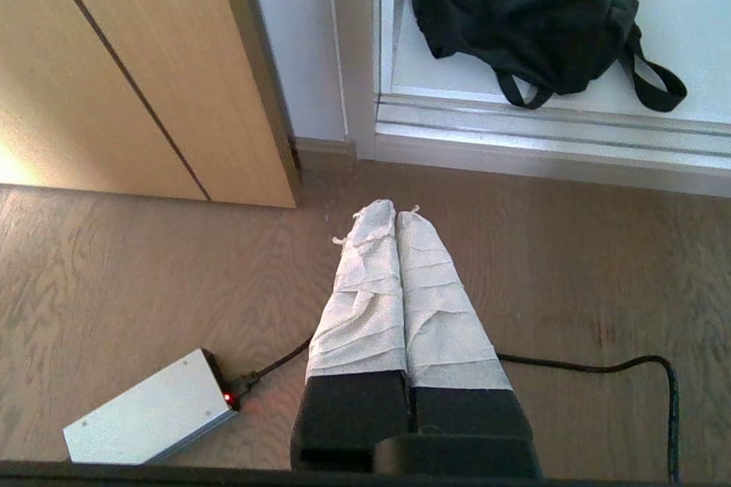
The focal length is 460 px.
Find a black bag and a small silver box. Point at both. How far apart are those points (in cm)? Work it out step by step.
Black bag: pixel (548, 29), depth ≈ 76.7 cm
Small silver box: pixel (173, 408), depth ≈ 63.5 cm
Gap in the image plane ≈ 82.9 cm
Depth gap = 76.7 − 63.5 = 13.2 cm
Distance = √(gap in the image plane² + depth gap²) = √(82.9² + 13.2²) = 83.9 cm
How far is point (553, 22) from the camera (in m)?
0.765
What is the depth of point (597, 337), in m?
0.700
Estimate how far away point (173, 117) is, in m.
0.597
